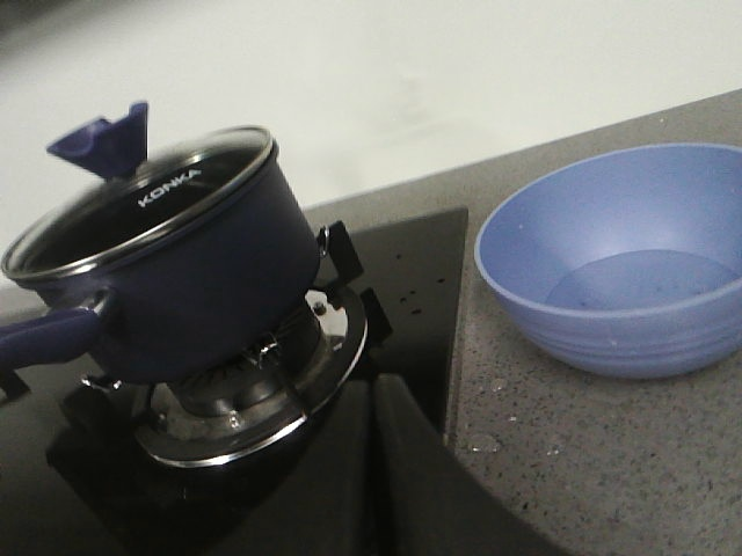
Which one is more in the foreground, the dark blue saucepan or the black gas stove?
the black gas stove

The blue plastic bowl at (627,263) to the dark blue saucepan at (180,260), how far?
about 25.7 centimetres

